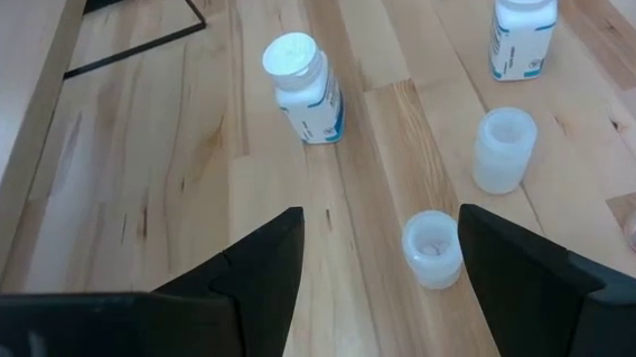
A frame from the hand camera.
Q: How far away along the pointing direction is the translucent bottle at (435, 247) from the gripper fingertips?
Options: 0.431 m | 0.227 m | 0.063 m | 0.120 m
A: 0.063 m
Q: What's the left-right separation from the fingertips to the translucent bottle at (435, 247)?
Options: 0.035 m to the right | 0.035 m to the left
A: 0.035 m to the right
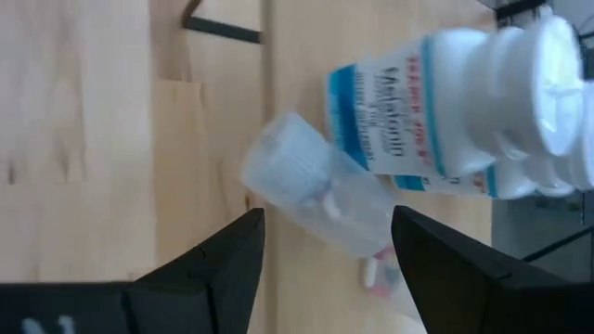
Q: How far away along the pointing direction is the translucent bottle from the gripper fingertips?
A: 0.012 m.
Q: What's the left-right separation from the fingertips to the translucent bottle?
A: 0.003 m to the left.
